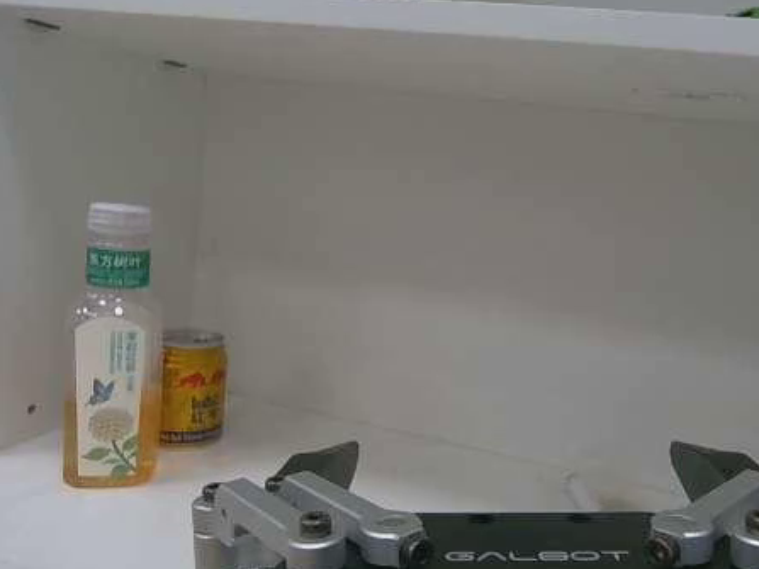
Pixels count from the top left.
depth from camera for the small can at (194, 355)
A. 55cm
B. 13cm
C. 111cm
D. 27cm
A
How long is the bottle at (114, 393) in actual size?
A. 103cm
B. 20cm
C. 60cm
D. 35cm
B
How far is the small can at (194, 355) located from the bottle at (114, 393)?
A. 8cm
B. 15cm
A
